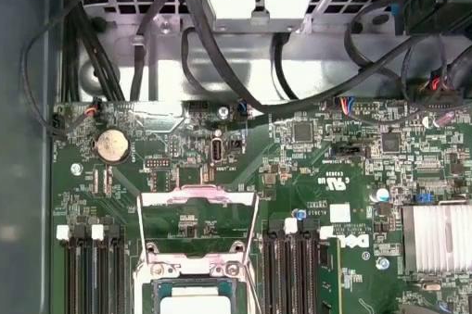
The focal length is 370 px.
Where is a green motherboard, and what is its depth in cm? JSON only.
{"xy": [188, 205], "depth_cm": 23.4}
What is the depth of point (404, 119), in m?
0.24
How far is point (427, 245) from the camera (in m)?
0.23
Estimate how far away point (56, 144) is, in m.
0.24
